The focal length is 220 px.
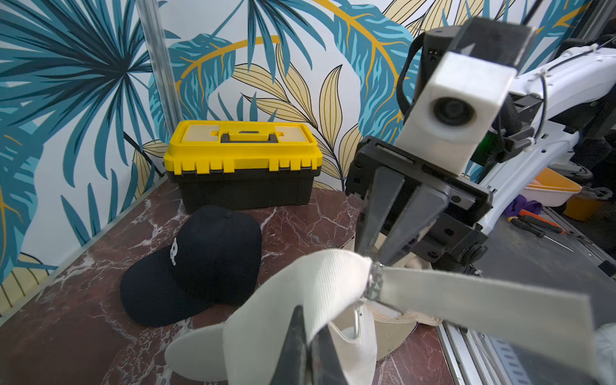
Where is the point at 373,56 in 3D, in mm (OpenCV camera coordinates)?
(170, -328, 557)

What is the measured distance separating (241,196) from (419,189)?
47.8 centimetres

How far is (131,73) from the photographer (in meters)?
0.54

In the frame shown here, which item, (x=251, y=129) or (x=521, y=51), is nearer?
(x=521, y=51)

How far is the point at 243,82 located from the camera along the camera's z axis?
0.62 metres

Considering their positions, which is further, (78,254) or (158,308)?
(78,254)

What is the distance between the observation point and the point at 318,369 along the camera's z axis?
0.06 m

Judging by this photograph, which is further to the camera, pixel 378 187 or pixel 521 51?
pixel 378 187

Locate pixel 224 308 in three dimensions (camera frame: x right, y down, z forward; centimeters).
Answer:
(-14.9, 19.5, 38.5)

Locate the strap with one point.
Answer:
(466,300)

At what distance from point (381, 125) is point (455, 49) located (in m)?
0.58

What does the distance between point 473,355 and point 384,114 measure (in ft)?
1.80

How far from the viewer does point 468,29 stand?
0.333 feet

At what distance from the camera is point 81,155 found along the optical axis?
1.466ft

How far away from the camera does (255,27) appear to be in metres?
0.55

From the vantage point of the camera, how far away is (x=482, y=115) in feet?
0.32

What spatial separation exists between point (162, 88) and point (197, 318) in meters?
0.60

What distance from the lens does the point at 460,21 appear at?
506mm
